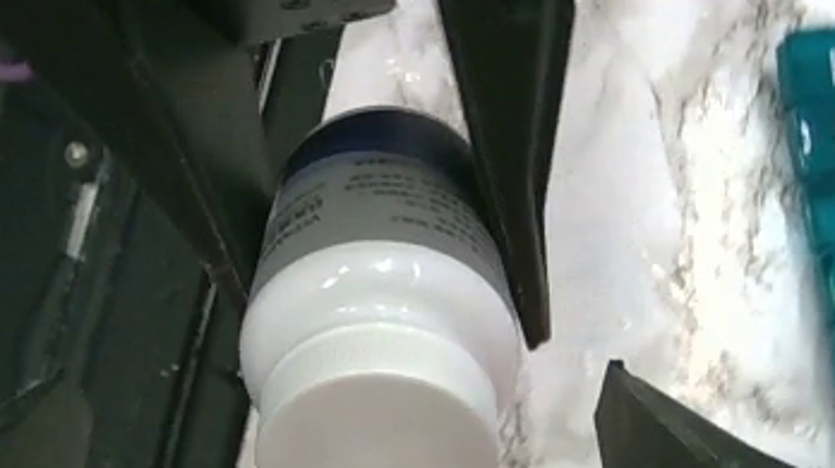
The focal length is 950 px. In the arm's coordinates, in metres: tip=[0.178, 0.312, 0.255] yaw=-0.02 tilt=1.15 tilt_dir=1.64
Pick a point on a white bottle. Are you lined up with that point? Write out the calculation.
White bottle: at (380, 344)
Spot straight below the gripper: (340, 403)
Gap right in the image ~ 0.008 m
Gap up in the image ~ 0.007 m
Image right, in the arm's axes = (cos(yaw), sin(yaw)) = (cos(-0.02), sin(-0.02)) = (1.000, -0.020)
Image up, in the arm's axes = (-sin(yaw), cos(yaw)) = (0.020, 1.000)
Move = gap right * image right + gap up * image up = 0.008 * (1.000, -0.020) + 0.007 * (0.020, 1.000) = (0.008, 0.007) m
Goal = tip + move = (0.178, 0.312) + (0.008, 0.007) = (0.186, 0.319) m
Distance to move = sqrt(0.008**2 + 0.007**2) = 0.011 m
Lined up (within 0.02 m)? 0.011 < 0.02, so yes
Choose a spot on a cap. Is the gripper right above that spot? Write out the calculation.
Cap: at (380, 416)
Spot straight below the gripper: (340, 403)
Gap right in the image ~ 0.007 m
Gap up in the image ~ -0.003 m
Image right, in the arm's axes = (cos(yaw), sin(yaw)) = (cos(-0.02), sin(-0.02)) = (1.000, -0.020)
Image up, in the arm's axes = (-sin(yaw), cos(yaw)) = (0.020, 1.000)
Move = gap right * image right + gap up * image up = 0.007 * (1.000, -0.020) + (-0.003) * (0.020, 1.000) = (0.007, -0.003) m
Goal = tip + move = (0.178, 0.312) + (0.007, -0.003) = (0.185, 0.309) m
Distance to move = sqrt(0.007**2 + (-0.003)**2) = 0.008 m
Lined up (within 0.02 m)? 0.008 < 0.02, so yes
